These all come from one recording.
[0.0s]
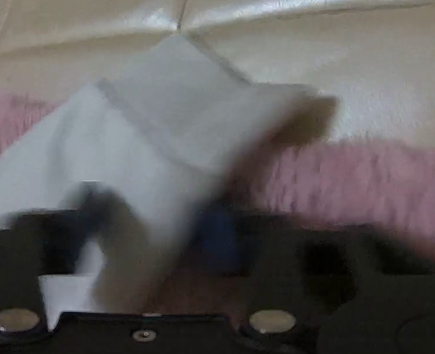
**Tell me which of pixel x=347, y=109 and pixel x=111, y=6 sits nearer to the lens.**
In the comparison between pixel x=347, y=109 and pixel x=111, y=6, the closer to the camera is pixel x=347, y=109.

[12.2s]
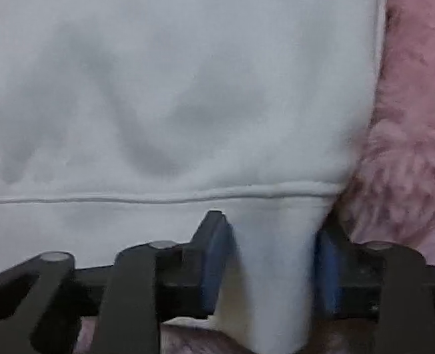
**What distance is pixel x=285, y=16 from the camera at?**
The camera sees pixel x=285, y=16 at a depth of 16.8 centimeters.

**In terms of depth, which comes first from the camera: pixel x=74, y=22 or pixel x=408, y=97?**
Looking at pixel x=74, y=22 and pixel x=408, y=97, what sits nearer the lens is pixel x=408, y=97.

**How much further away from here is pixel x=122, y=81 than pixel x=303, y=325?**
Along the depth axis, pixel x=122, y=81 lies beyond pixel x=303, y=325 by 6.3 centimeters.

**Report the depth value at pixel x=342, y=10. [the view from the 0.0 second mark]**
Pixel x=342, y=10 is at a depth of 15.6 centimeters.

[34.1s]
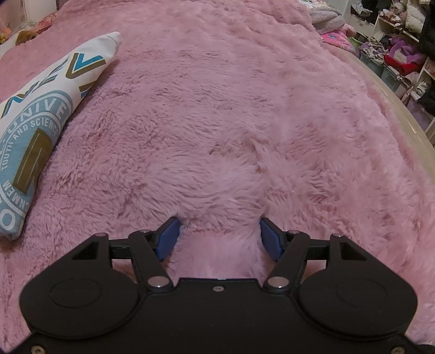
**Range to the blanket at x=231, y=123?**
The picture puts the blanket at x=231, y=123 at a depth of 20.6 centimeters.

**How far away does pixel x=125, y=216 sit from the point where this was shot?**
The camera sees pixel x=125, y=216 at a depth of 14.0 centimeters.

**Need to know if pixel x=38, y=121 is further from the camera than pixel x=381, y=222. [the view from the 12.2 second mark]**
Yep

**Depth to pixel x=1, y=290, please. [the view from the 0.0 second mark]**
In camera coordinates, pixel x=1, y=290 has a depth of 6.4 centimeters.

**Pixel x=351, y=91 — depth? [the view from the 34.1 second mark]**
Seen from the camera, pixel x=351, y=91 lies at a depth of 27.6 centimeters.

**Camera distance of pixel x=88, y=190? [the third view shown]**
The distance between the lens and pixel x=88, y=190 is 14.9 centimeters.

